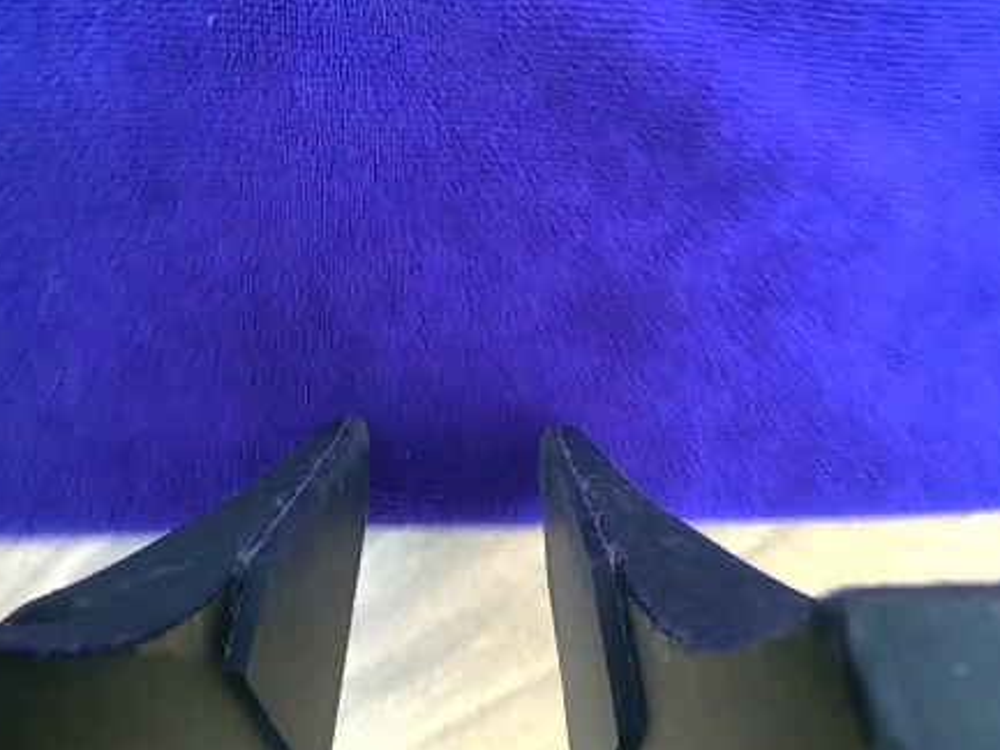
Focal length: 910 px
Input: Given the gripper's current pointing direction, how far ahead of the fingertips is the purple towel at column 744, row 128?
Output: roughly 37 mm
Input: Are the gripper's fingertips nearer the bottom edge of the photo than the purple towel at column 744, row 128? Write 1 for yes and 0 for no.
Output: 1
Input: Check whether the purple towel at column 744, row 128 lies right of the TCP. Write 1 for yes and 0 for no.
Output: 1
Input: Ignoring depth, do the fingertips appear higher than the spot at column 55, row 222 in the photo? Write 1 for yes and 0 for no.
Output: 0
